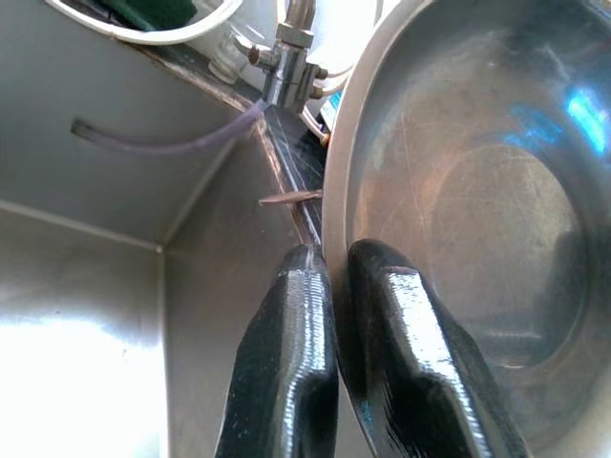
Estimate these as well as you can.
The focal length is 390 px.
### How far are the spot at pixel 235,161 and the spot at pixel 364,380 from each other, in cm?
Best guess: 33.8 cm.

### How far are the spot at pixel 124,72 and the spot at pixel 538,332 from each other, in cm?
Best guess: 36.6 cm.

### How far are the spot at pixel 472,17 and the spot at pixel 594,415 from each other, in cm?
Best guess: 15.5 cm.

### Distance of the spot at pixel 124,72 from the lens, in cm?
The spot at pixel 124,72 sits about 33.7 cm away.

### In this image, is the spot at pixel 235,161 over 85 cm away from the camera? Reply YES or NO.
NO.

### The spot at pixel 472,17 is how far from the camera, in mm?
It's roughly 134 mm from the lens.

